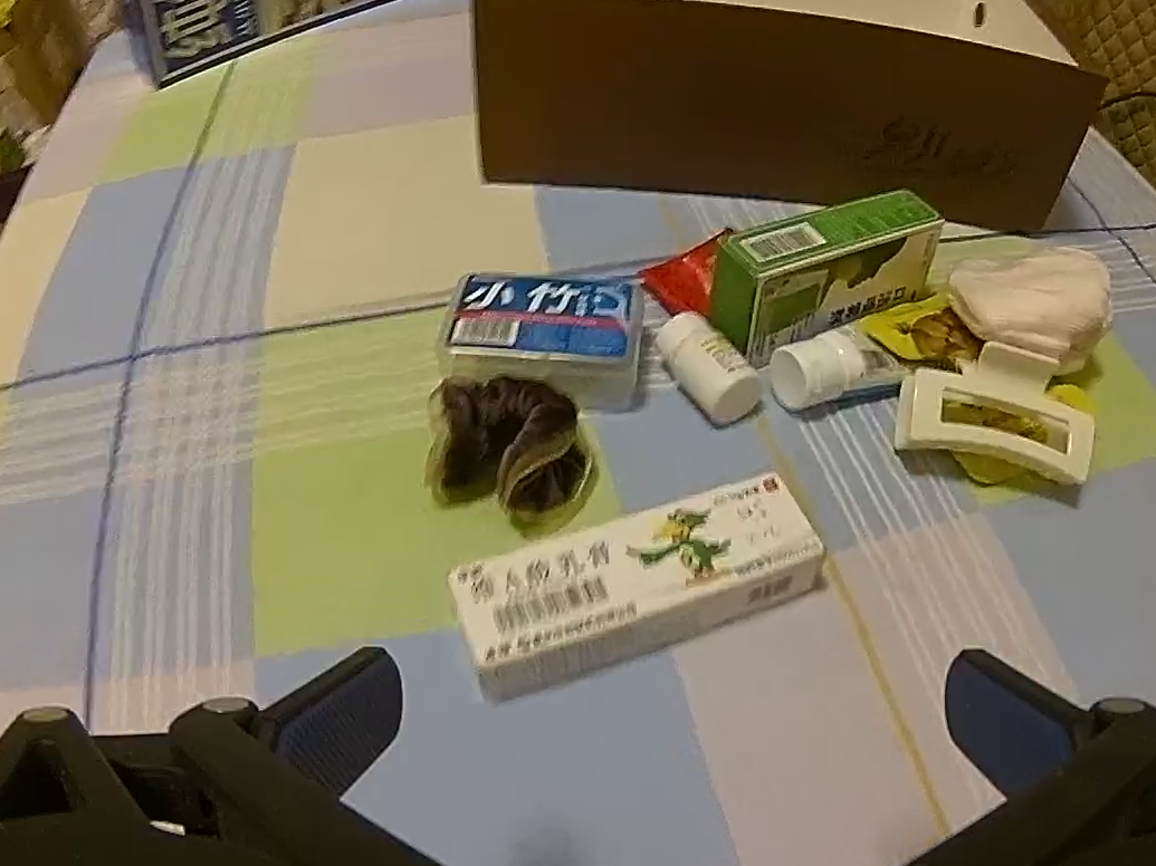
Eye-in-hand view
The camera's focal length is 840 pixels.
If a robot planned a grasp for the brown scrunchie assuming it was the size of the brown box @ [660, 36], would it overestimate or underestimate the object's width? overestimate
Which would leave less of the scene visible when the robot holds it up to its camera, the brown scrunchie or the brown box @ [660, 36]? the brown box
